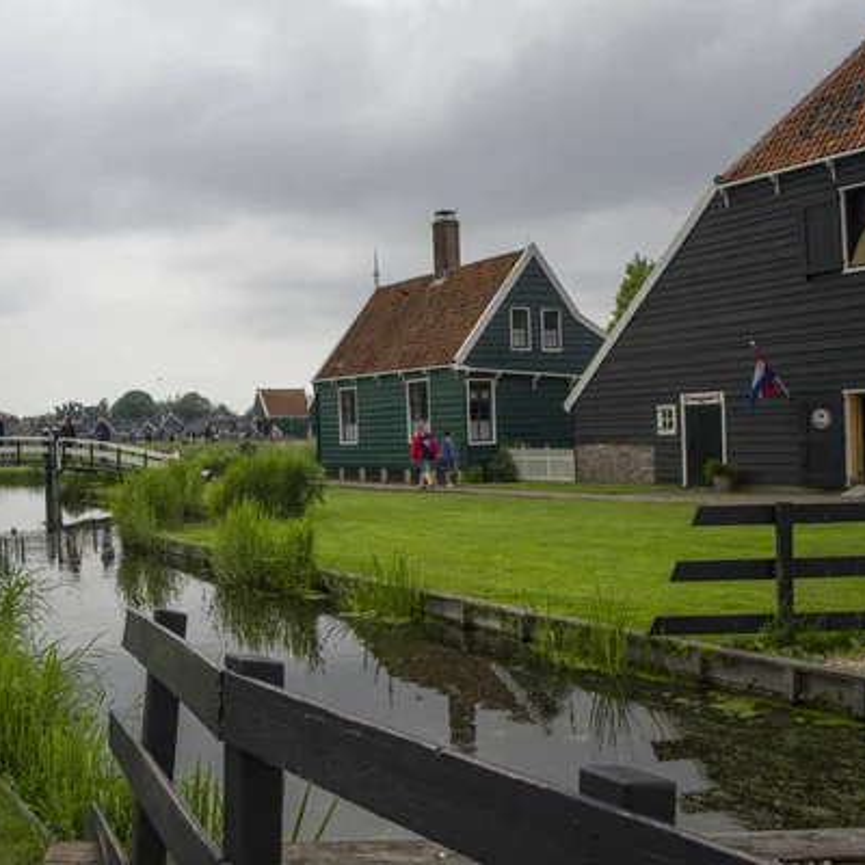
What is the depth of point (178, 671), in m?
2.90
